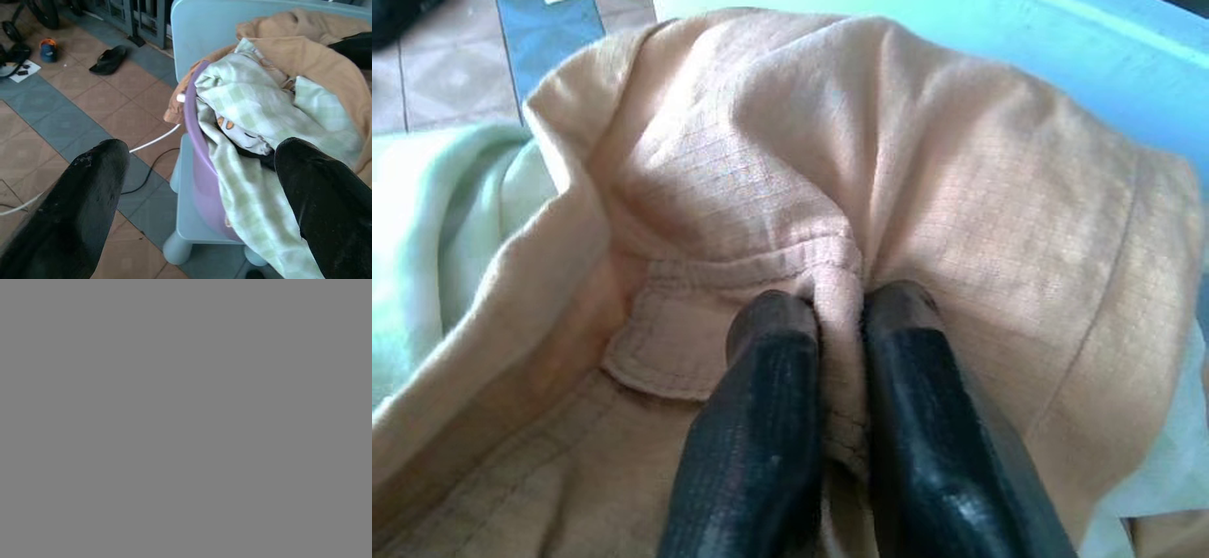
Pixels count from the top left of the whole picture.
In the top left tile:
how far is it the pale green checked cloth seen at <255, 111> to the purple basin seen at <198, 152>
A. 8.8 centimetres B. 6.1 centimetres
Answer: A. 8.8 centimetres
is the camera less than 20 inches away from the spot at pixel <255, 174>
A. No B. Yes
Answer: B. Yes
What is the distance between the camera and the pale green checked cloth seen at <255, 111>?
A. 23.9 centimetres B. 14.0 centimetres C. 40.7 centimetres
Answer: A. 23.9 centimetres
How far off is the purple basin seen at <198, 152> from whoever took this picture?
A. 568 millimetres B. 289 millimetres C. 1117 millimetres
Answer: B. 289 millimetres
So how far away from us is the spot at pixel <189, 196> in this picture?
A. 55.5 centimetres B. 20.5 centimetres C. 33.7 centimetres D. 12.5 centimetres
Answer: A. 55.5 centimetres
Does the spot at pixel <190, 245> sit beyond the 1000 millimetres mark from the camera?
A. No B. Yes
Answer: A. No
